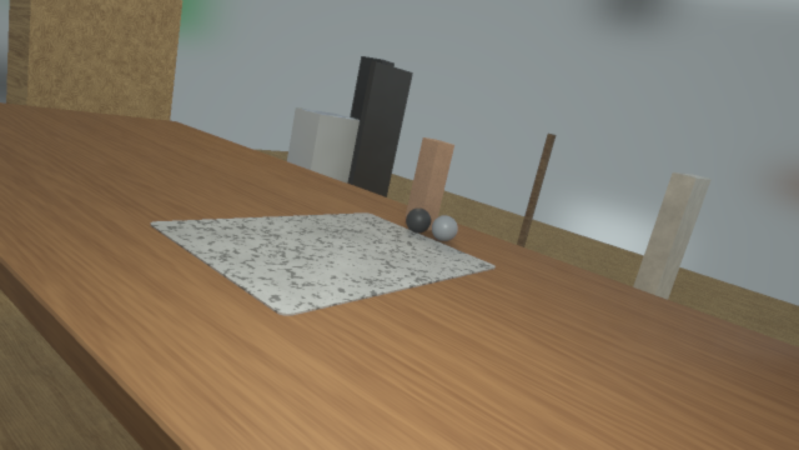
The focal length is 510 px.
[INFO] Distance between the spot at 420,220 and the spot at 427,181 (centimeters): 7.4
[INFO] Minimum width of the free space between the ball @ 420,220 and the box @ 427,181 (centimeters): 0.8
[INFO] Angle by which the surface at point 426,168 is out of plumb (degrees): 1
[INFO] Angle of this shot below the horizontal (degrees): 13
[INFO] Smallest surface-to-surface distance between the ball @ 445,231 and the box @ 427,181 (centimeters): 3.6
